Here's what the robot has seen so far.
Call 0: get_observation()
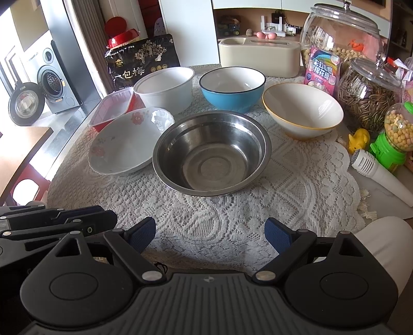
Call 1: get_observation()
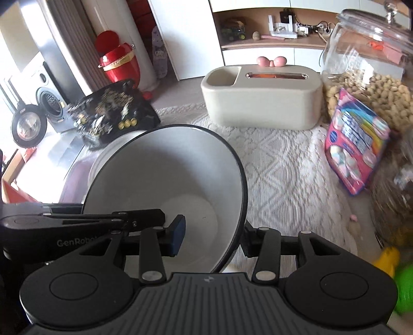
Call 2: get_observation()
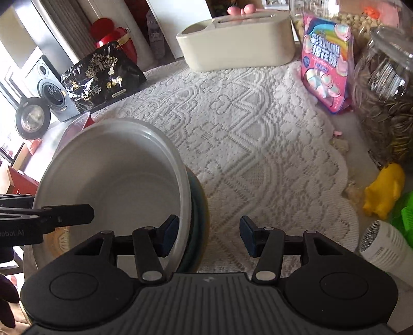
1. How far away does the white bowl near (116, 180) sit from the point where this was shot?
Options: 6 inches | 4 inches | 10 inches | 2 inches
6 inches
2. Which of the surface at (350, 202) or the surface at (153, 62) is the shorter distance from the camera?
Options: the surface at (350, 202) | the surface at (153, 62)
the surface at (350, 202)
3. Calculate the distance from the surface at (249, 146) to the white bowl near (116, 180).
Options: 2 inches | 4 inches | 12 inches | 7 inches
7 inches
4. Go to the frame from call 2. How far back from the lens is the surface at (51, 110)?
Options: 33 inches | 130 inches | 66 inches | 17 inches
66 inches
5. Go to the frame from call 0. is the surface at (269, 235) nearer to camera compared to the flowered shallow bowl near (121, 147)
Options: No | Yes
Yes
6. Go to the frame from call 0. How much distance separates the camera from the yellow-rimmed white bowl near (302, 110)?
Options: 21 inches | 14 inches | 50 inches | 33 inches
14 inches
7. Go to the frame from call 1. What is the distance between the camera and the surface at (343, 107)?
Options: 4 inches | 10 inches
10 inches
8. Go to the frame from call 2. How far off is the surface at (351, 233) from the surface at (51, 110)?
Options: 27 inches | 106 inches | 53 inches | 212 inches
106 inches
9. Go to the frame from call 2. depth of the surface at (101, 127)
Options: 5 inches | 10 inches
5 inches
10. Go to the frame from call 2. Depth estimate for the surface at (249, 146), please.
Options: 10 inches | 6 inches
10 inches
